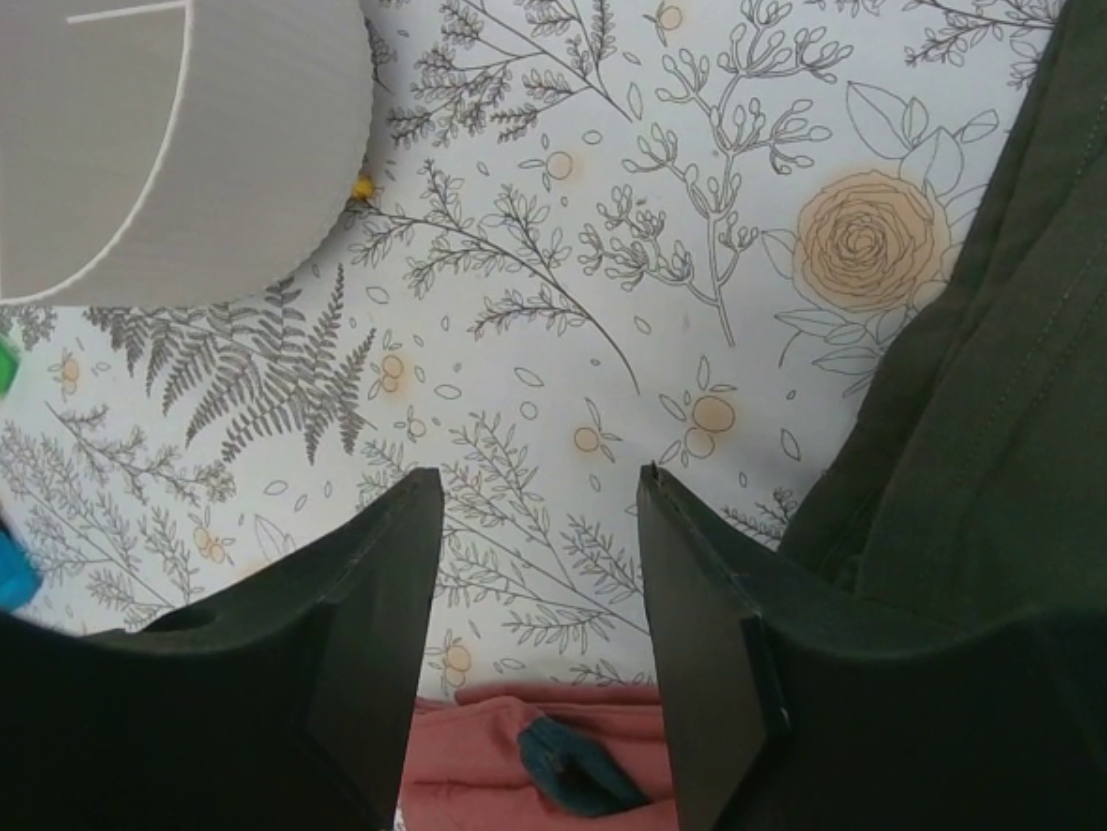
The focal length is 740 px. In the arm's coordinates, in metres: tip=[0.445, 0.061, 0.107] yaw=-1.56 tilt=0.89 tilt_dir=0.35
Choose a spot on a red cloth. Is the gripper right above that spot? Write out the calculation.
Red cloth: at (466, 783)
Spot straight below the gripper: (651, 435)
Offset right in the image ≈ -0.062 m
Offset up in the image ≈ -0.123 m
Image right, in the arm's axes = (cos(yaw), sin(yaw)) = (cos(-1.56), sin(-1.56)) = (0.011, -1.000)
Image up, in the arm's axes = (-sin(yaw), cos(yaw)) = (1.000, 0.011)
Move = offset right · image right + offset up · image up = -0.062 · (0.011, -1.000) + (-0.123) · (1.000, 0.011) = (-0.124, 0.061) m
Target = tip + move = (0.445, 0.061) + (-0.124, 0.061) = (0.321, 0.122) m
Distance to move = √((-0.124)² + 0.061²) = 0.138 m
Lined up (within 0.02 m)? 0.138 ≥ 0.02, so no
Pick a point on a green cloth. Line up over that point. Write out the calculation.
Green cloth: at (980, 501)
Spot straight below the gripper: (651, 435)
Offset right in the image ≈ 0.088 m
Offset up in the image ≈ -0.009 m
Image right, in the arm's axes = (cos(yaw), sin(yaw)) = (cos(-1.56), sin(-1.56)) = (0.011, -1.000)
Image up, in the arm's axes = (-sin(yaw), cos(yaw)) = (1.000, 0.011)
Move = offset right · image right + offset up · image up = 0.088 · (0.011, -1.000) + (-0.009) · (1.000, 0.011) = (-0.008, -0.088) m
Target = tip + move = (0.445, 0.061) + (-0.008, -0.088) = (0.437, -0.027) m
Distance to move = √((-0.008)² + (-0.088)²) = 0.088 m
Lined up before the move (within 0.02 m)? 0.088 ≥ 0.02, so no
